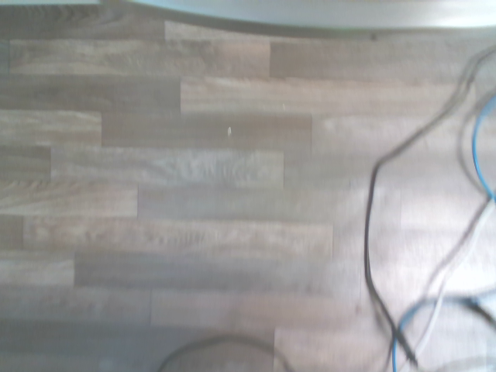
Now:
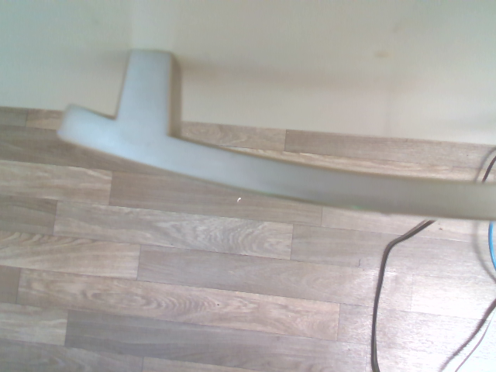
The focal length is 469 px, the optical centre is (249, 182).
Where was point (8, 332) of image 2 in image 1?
[17, 277]
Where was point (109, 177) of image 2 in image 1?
[99, 119]
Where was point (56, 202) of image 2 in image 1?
[49, 148]
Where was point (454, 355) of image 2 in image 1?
[442, 265]
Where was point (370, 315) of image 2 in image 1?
[362, 234]
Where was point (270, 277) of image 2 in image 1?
[265, 205]
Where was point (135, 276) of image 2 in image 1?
[135, 214]
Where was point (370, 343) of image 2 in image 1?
[363, 261]
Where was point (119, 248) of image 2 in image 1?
[117, 189]
